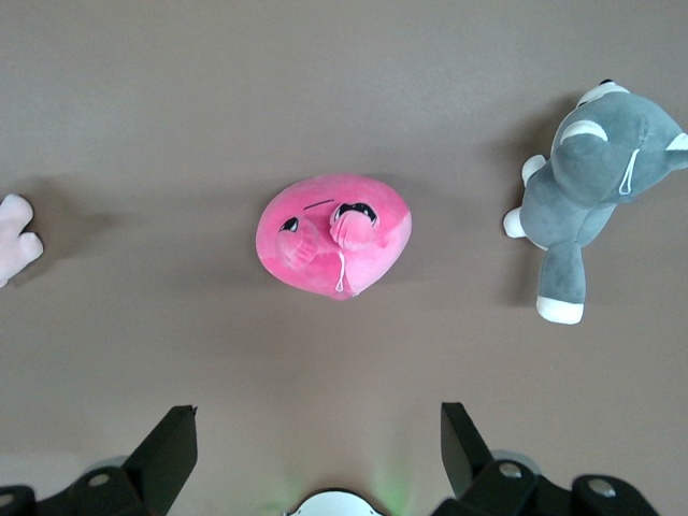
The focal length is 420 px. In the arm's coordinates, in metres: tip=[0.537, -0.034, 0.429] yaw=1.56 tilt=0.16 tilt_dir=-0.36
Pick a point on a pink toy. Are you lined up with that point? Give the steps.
Pink toy: pixel (330, 235)
Spot straight below the gripper: (347, 251)
Gap right in the picture ≈ -0.018 m
Gap up in the picture ≈ 0.009 m
Picture right, in the arm's axes = (cos(yaw), sin(yaw)) = (cos(1.56), sin(1.56)) = (0.011, 1.000)
Picture up, in the arm's axes = (-sin(yaw), cos(yaw)) = (-1.000, 0.011)
Move = gap right · picture right + gap up · picture up = -0.018 · (0.011, 1.000) + 0.009 · (-1.000, 0.011) = (-0.009, -0.018) m
New position = tip + move = (0.537, -0.034) + (-0.009, -0.018) = (0.528, -0.052) m
Length of the move = √((-0.009)² + (-0.018)²) = 0.02012 m
Lined up (within 0.02 m)? 0.02012 ≥ 0.02, so no
